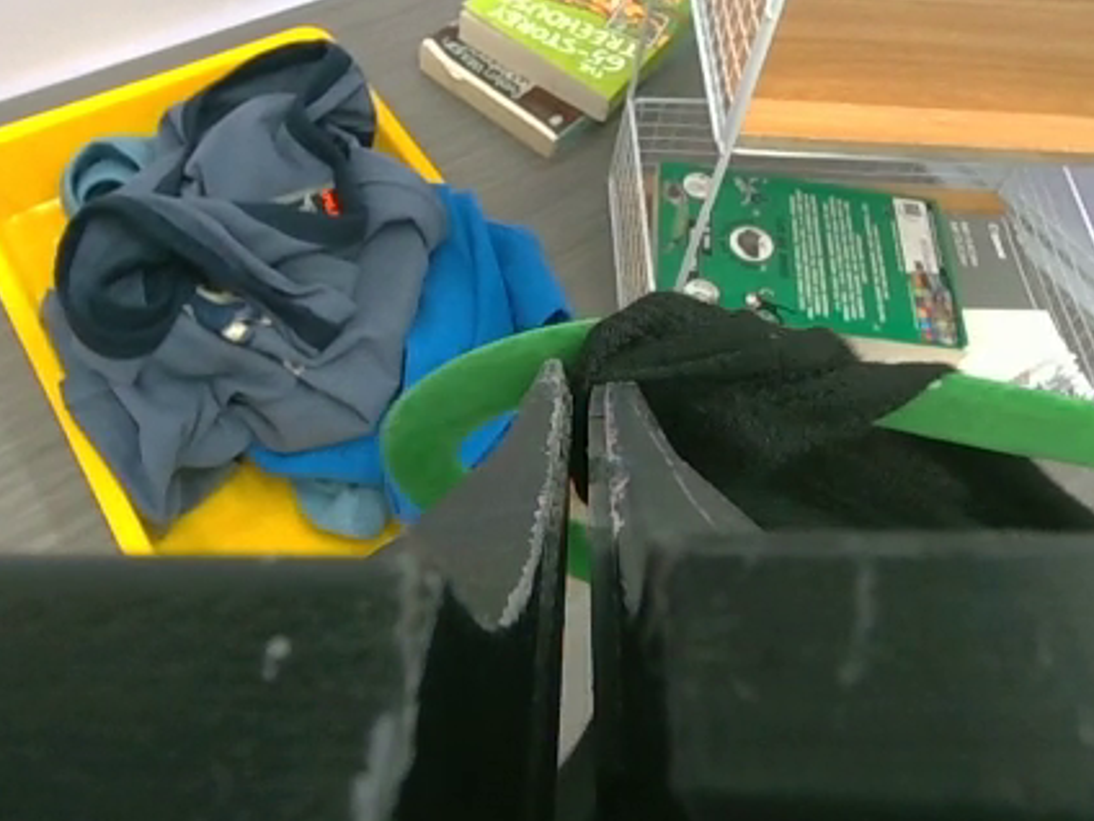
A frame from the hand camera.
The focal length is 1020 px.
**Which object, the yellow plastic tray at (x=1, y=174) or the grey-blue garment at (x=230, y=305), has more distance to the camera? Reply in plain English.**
The yellow plastic tray is the farther one.

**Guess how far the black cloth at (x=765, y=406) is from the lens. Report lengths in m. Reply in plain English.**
It's roughly 0.152 m from the lens.

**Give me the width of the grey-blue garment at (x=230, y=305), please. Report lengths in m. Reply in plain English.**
Just about 0.202 m.

